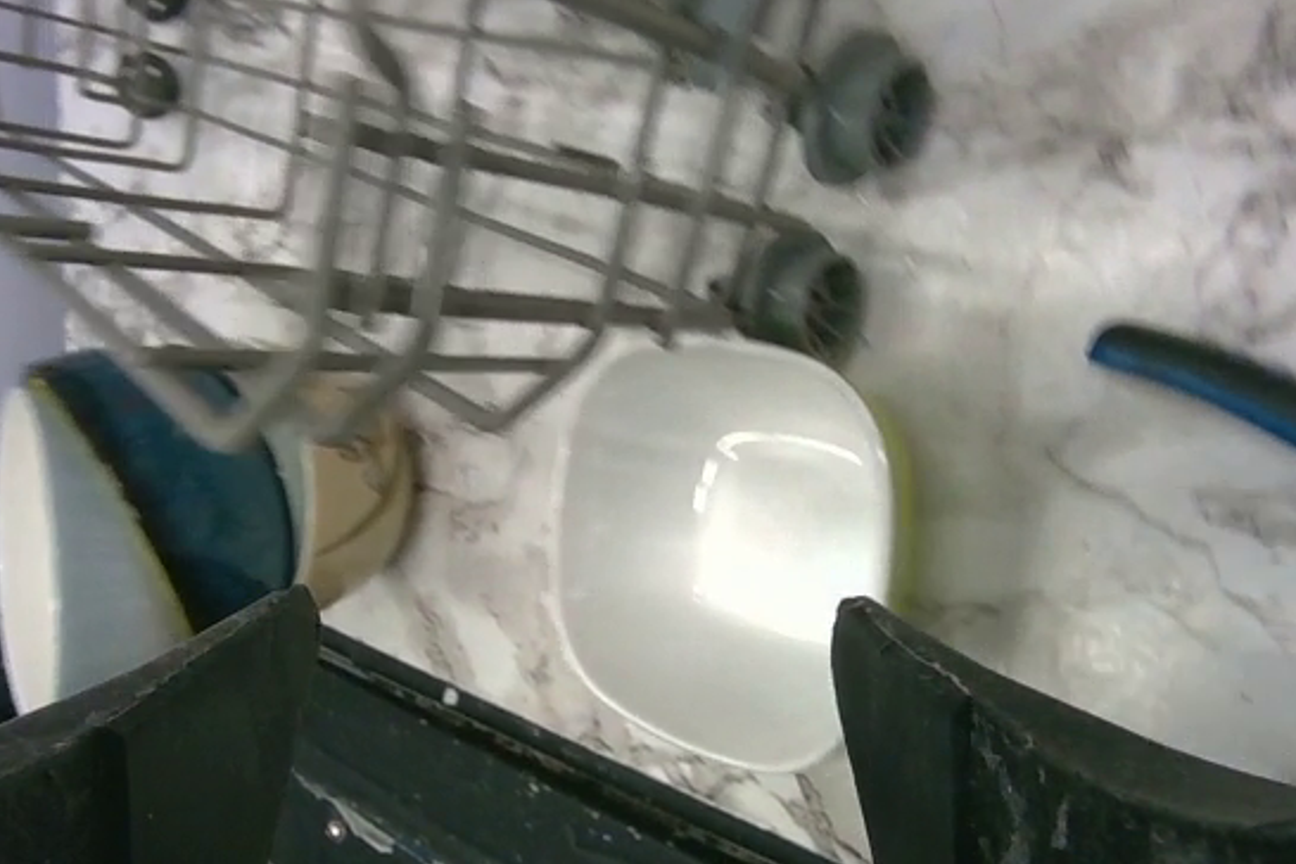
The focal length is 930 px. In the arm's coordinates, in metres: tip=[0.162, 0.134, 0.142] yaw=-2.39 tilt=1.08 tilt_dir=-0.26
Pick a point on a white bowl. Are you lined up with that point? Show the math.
White bowl: pixel (727, 478)
Where the gripper would land, going straight down: (934, 557)
Error right in the picture ≈ -0.065 m
Error up in the picture ≈ 0.021 m
Picture right, in the arm's axes = (cos(yaw), sin(yaw)) = (cos(-2.39), sin(-2.39)) = (-0.731, -0.683)
Picture up, in the arm's axes = (-sin(yaw), cos(yaw)) = (0.683, -0.731)
Move = error right × picture right + error up × picture up = -0.065 × (-0.731, -0.683) + 0.021 × (0.683, -0.731) = (0.062, 0.029) m
Target = tip + move = (0.162, 0.134) + (0.062, 0.029) = (0.224, 0.163) m
Distance to move = √(0.062² + 0.029²) = 0.068 m
Lined up (within 0.02 m)? 0.068 ≥ 0.02, so no
